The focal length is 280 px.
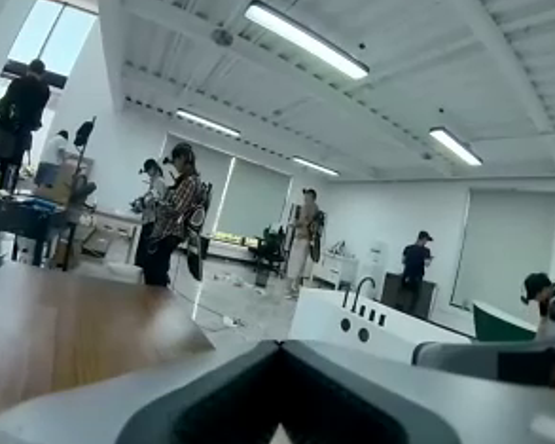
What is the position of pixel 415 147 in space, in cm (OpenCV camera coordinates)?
(205.5, -107.7, 390.6)

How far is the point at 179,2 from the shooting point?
2.18 meters

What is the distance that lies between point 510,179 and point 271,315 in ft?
13.46

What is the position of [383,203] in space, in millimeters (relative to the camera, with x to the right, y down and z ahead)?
(1965, -313, 5121)

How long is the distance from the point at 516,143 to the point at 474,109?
3.365 feet

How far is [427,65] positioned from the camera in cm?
231.2

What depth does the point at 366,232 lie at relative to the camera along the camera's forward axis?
5.23 m

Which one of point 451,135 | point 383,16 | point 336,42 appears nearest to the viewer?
point 383,16

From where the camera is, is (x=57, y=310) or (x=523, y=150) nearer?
(x=57, y=310)

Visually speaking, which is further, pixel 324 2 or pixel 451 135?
pixel 451 135

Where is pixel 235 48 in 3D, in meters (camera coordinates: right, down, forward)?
(-0.412, -1.727, 2.521)

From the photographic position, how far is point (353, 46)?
2.35 m

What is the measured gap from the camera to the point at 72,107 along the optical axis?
4767mm

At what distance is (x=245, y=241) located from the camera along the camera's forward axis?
520.1 centimetres

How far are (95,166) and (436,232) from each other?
6.44 metres

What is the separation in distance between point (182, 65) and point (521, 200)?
17.620 feet

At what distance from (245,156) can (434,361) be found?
16.921 ft

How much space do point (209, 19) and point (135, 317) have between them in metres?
2.83

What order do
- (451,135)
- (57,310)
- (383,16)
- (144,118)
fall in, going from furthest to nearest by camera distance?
(144,118)
(451,135)
(383,16)
(57,310)

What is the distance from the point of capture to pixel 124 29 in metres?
2.64

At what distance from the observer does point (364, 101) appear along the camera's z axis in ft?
10.87

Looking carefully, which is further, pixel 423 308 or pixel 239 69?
pixel 423 308

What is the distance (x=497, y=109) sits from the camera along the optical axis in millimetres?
2621
